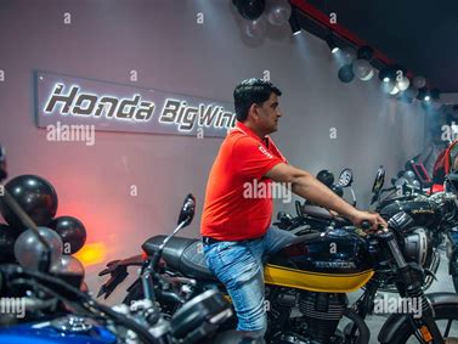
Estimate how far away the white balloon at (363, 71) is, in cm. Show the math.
Edge pixels: (363, 59), (363, 81)
Actual span ~ 32.8 cm
Apparent span = 81 - 59 = 22 px
Focal length ~ 420 px
Distance = focal length * actual span / apparent span = 420 * 32.8 / 22 = 626.2 cm
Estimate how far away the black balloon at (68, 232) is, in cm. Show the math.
Edge pixels: (59, 216), (77, 252)
Actual span ~ 24.5 cm
Apparent span = sqrt((77 - 59)**2 + (252 - 216)**2) = 40 px
Distance = focal length * actual span / apparent span = 420 * 24.5 / 40 = 257.2 cm
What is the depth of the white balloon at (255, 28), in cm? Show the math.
Edge pixels: (257, 18), (257, 38)
Actual span ~ 19.8 cm
Apparent span = 38 - 18 = 20 px
Distance = focal length * actual span / apparent span = 420 * 19.8 / 20 = 415.8 cm
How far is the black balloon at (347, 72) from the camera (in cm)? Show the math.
Edge pixels: (347, 63), (346, 83)
Actual span ~ 28.5 cm
Apparent span = sqrt((347 - 346)**2 + (83 - 63)**2) = 20 px
Distance = focal length * actual span / apparent span = 420 * 28.5 / 20 = 598.5 cm
